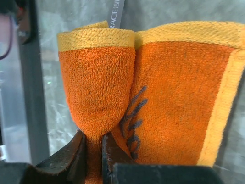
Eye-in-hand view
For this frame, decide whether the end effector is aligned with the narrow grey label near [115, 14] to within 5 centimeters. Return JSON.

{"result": false}

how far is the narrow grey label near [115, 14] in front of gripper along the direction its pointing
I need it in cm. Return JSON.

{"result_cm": 6.8}

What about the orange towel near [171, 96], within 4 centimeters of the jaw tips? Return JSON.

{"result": false}

